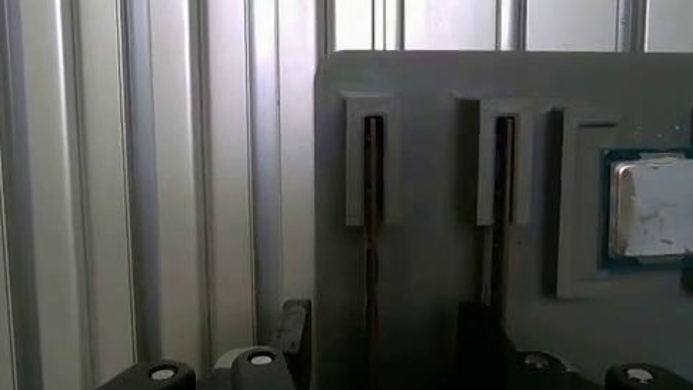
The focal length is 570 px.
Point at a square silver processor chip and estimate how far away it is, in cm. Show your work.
Position in the image: (663, 193)
Edge pixels: (662, 155), (662, 260)
Span in pixels = 260 − 155 = 105 px
Actual span ≈ 3.2 cm
Distance = focal length × actual span / span in pixels = 570 × 3.2 / 105 = 17.4 cm
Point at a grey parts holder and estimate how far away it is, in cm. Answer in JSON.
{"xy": [577, 106], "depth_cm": 17.0}
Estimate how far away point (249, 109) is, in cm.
17.9
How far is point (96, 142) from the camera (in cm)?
17.9
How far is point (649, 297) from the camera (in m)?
0.180
